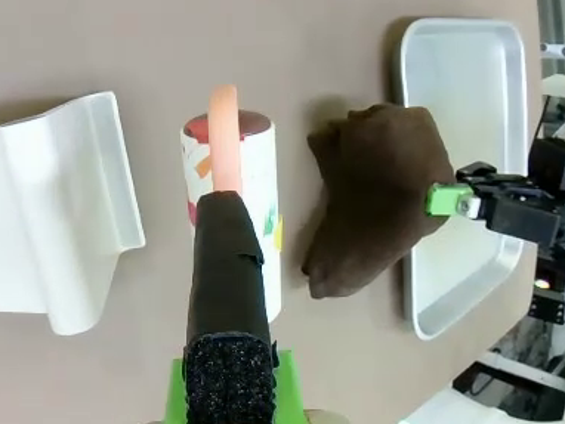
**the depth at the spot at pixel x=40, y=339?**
Approximately 0.324m.

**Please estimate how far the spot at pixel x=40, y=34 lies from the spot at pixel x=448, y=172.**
0.319m

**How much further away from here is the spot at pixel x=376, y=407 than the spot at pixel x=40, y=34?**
Estimated 0.320m.

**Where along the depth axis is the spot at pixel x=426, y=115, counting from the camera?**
I'd say 0.415m.

